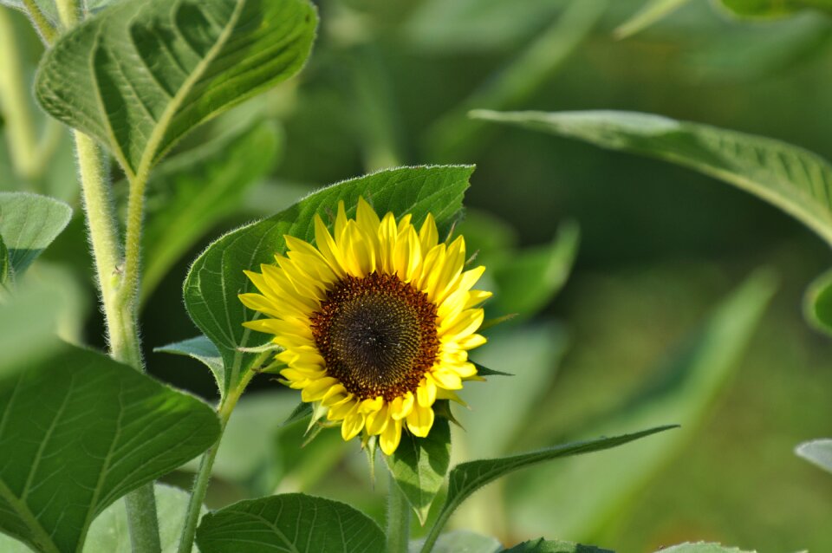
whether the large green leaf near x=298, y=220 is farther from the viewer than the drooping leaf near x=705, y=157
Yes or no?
No
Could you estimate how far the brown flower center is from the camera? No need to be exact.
It's 75 centimeters away.
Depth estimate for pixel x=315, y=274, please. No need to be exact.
About 73 centimeters.
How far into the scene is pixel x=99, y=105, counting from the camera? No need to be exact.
Close to 68 centimeters.
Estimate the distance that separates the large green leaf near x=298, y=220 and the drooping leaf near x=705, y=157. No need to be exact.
Around 32 centimeters, point to point.
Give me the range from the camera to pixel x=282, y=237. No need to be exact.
Roughly 72 centimeters.
